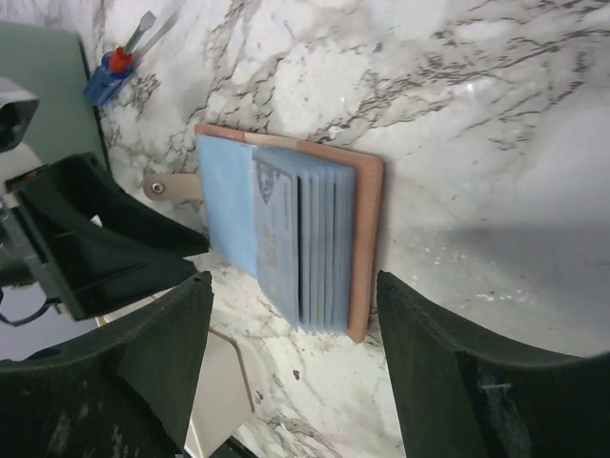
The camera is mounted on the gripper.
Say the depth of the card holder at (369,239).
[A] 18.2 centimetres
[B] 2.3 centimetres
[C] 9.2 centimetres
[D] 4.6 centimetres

A

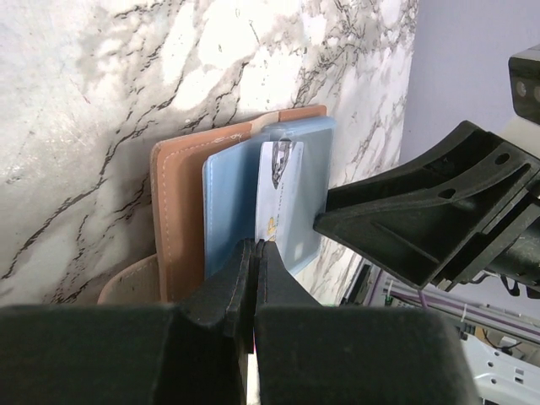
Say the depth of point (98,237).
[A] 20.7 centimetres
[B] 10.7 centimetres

B

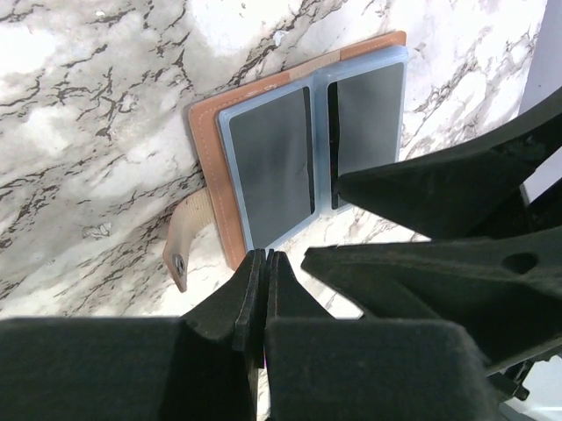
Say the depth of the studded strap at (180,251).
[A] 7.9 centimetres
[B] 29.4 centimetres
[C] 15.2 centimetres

C

